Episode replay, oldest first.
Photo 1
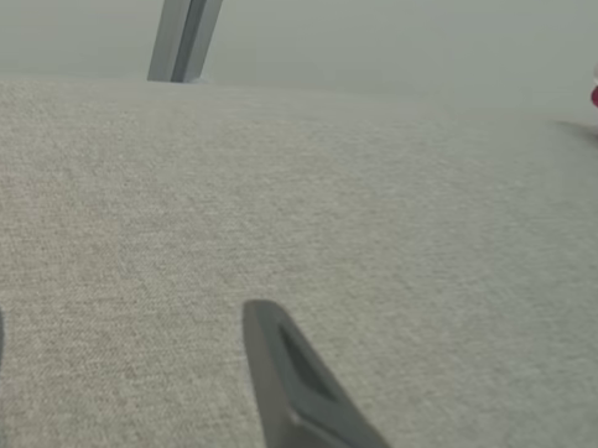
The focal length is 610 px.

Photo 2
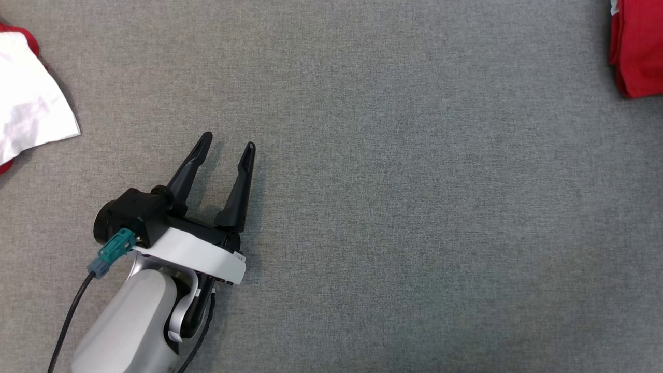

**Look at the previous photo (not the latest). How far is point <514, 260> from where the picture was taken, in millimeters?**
~251 mm

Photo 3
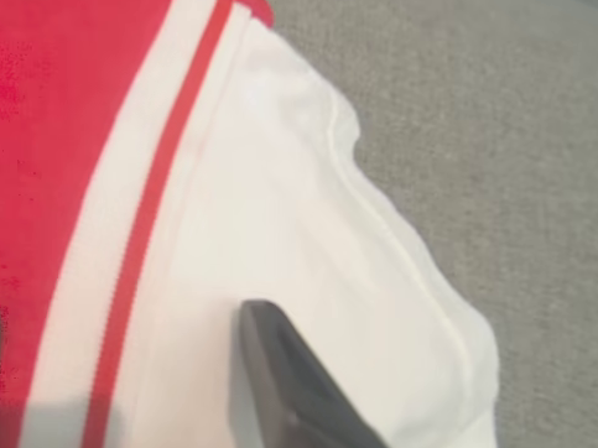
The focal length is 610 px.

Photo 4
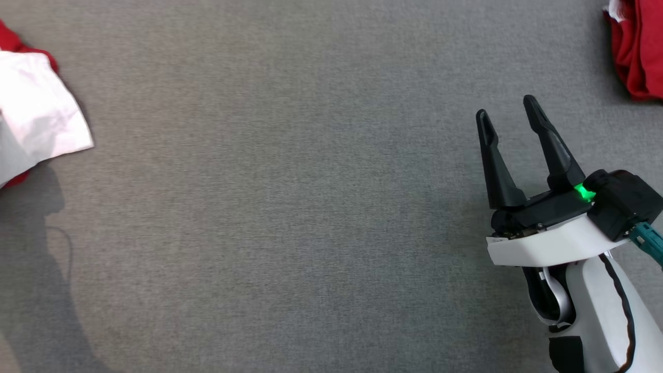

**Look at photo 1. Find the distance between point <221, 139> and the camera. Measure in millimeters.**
~267 mm

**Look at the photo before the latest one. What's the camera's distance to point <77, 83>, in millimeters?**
~108 mm

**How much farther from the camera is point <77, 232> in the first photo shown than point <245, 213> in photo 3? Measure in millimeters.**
58 mm

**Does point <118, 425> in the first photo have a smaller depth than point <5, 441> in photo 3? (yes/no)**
no

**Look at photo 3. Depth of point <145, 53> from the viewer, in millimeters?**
~118 mm

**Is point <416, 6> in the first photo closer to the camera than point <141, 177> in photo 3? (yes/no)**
no

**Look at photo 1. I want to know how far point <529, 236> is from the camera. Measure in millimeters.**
~272 mm

